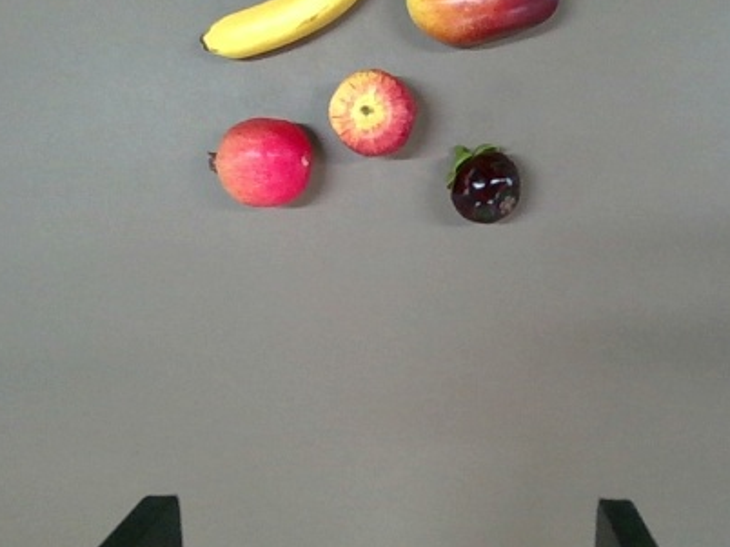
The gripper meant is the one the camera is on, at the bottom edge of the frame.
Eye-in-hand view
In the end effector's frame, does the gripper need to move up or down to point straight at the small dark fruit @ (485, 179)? up
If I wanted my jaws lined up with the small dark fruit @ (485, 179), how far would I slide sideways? right 0.053 meters
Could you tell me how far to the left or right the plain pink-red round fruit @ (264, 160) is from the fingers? left 0.126 meters
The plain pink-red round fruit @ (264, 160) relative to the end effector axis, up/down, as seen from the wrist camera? up 0.114 meters
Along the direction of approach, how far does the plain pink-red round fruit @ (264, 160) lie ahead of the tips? about 0.416 meters
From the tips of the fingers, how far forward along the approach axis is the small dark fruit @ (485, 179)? about 0.419 meters
